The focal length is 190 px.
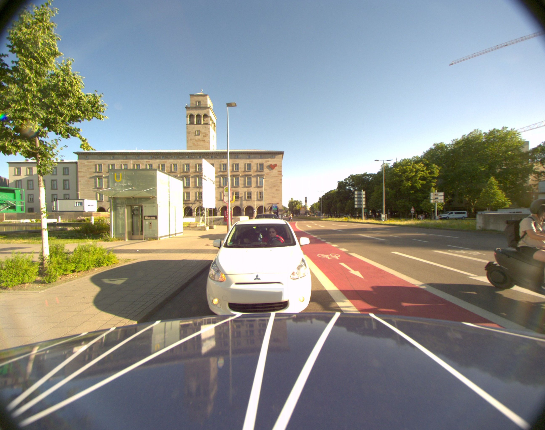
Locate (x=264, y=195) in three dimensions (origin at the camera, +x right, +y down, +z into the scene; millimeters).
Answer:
(-2724, -6233, 56004)

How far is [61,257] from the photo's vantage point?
574 cm

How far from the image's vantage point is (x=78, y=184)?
2313 inches

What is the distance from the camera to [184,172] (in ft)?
182

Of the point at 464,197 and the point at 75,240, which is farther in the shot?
the point at 464,197

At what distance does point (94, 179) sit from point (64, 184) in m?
12.8

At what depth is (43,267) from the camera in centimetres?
499

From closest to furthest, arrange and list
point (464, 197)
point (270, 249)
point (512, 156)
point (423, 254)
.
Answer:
1. point (270, 249)
2. point (423, 254)
3. point (512, 156)
4. point (464, 197)

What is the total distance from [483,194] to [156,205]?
134 feet

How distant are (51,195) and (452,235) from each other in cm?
9176

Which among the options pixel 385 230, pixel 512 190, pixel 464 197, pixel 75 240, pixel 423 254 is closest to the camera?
pixel 423 254

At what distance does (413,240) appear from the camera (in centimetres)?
1070

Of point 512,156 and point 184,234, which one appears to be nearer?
point 184,234

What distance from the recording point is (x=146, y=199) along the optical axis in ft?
36.7

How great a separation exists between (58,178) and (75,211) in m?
26.3

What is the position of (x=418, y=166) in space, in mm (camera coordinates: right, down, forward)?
(38637, -13381, 50905)

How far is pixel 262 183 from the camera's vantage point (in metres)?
60.8

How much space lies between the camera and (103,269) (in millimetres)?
5512

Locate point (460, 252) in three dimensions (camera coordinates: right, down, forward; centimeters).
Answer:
(731, 138, 747)

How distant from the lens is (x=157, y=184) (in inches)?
449

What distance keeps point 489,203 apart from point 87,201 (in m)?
76.0

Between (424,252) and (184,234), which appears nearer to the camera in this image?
(424,252)

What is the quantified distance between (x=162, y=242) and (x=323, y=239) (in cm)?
986
